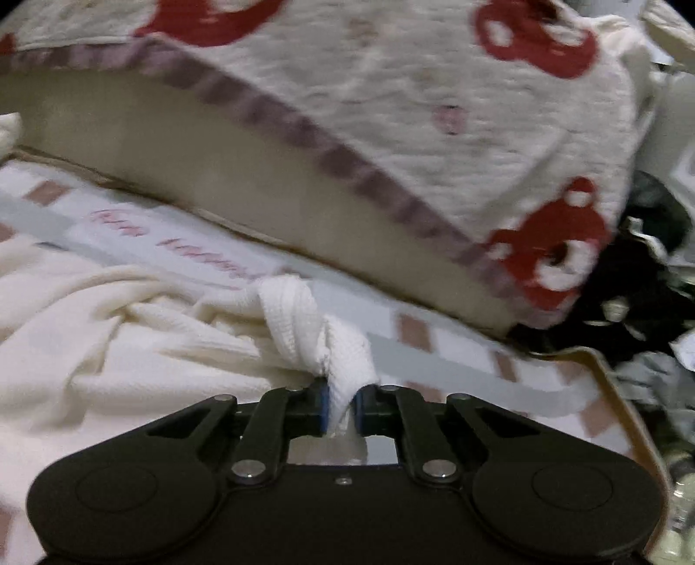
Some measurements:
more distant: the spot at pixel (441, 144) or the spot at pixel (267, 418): The spot at pixel (441, 144)
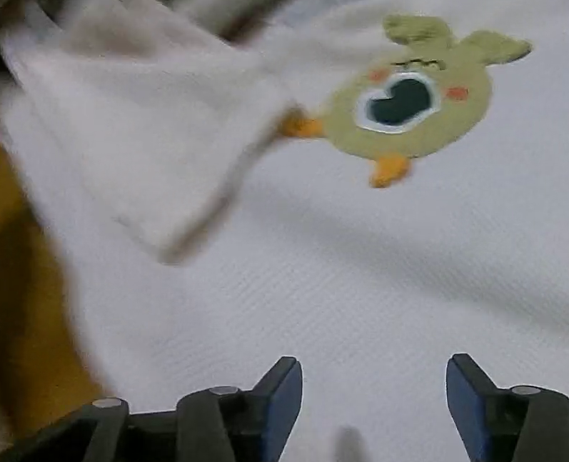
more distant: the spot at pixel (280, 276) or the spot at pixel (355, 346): The spot at pixel (280, 276)
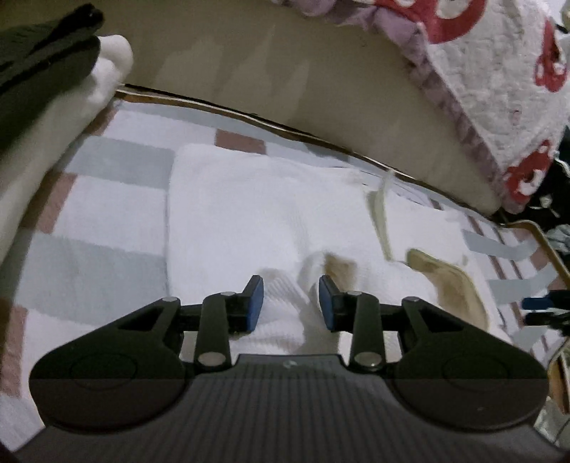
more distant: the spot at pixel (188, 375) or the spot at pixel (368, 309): The spot at pixel (368, 309)
